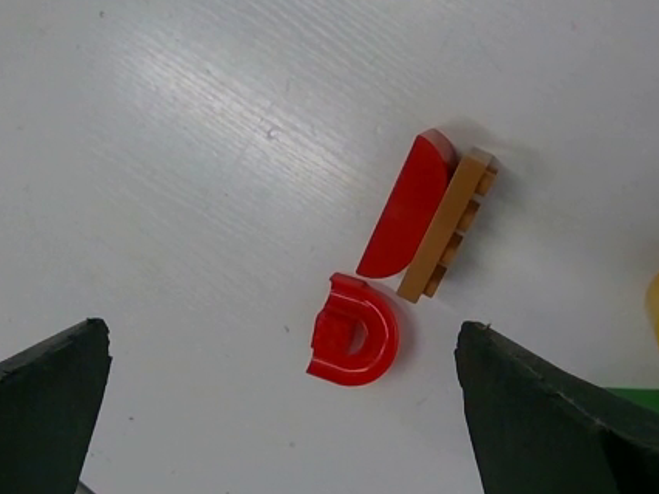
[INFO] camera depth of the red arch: 29.0 cm
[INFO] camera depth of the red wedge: 24.1 cm
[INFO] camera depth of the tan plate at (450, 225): 23.7 cm
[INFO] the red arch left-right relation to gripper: right
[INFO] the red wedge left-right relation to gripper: right
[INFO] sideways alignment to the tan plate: right 6.3 cm
